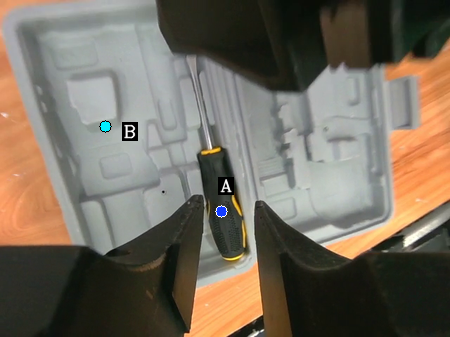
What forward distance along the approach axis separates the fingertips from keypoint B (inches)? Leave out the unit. 2.3
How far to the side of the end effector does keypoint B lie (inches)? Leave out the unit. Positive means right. -3.3
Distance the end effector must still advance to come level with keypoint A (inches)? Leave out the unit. 0.9
